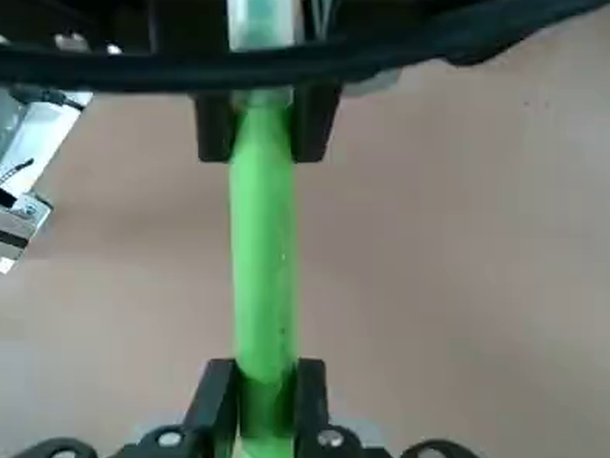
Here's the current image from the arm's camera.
Prompt: Distance, pixel (593, 98) to the green pen near (263, 237) in centimetres?
Response: 47.4

Prompt: What's the depth to the green pen near (263, 237) in centimetres?
Response: 12.9

Prompt: camera to pixel (387, 201) distance pls
Answer in centimetres.
Response: 52.5

Prompt: between pixel (8, 291) and pixel (530, 415) which is further from camera
Response: pixel (8, 291)

Prompt: the depth at pixel (189, 438) in centimetres?
Response: 11.4

Prompt: what is distance between pixel (189, 438) and pixel (553, 367)
Answer in centimetres.
Response: 42.1

